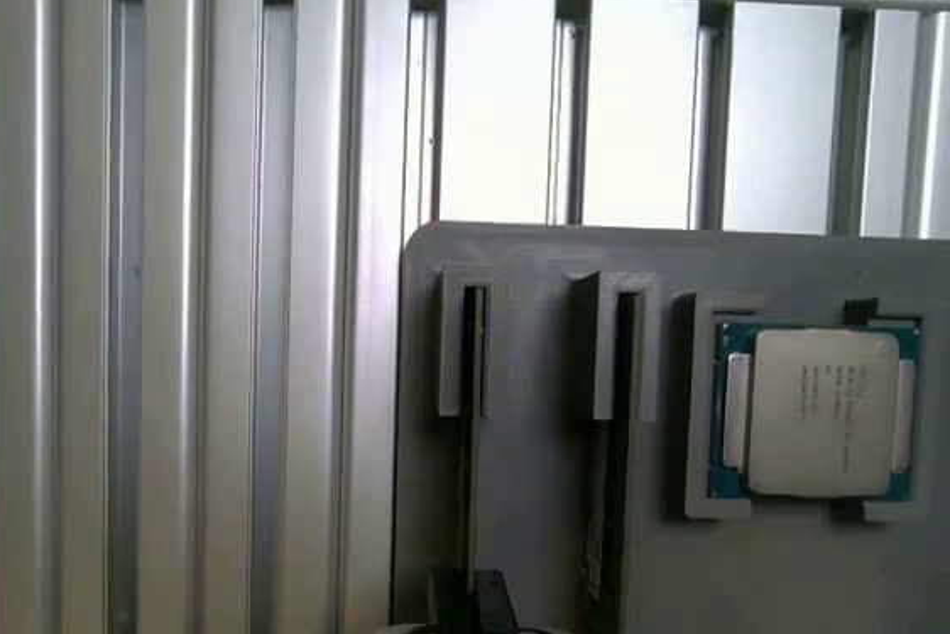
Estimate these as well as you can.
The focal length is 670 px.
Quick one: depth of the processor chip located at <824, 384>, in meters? 0.165 m.
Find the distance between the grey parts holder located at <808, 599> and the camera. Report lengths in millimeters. Looks like 182 mm.
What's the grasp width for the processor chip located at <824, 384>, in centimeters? Something like 3.8 cm.
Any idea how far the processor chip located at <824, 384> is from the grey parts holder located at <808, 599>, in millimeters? Estimated: 62 mm.
